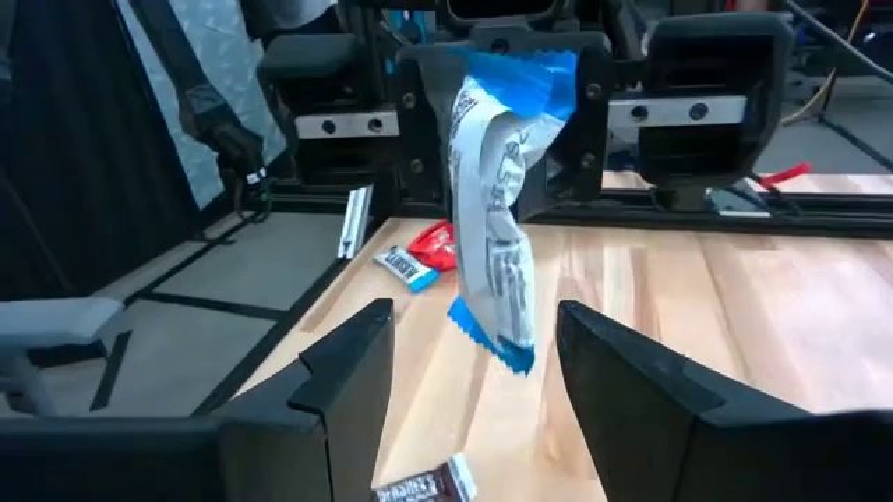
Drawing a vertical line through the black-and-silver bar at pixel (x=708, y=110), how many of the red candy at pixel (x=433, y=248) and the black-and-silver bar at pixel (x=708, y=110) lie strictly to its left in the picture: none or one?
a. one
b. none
a
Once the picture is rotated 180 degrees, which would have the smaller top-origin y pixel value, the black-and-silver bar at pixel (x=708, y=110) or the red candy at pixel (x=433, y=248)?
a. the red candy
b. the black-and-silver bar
a
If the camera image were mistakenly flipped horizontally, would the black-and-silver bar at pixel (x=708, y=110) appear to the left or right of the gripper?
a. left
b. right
a
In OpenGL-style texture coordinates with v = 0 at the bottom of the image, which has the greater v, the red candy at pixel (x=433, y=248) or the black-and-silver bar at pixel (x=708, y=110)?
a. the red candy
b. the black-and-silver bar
b
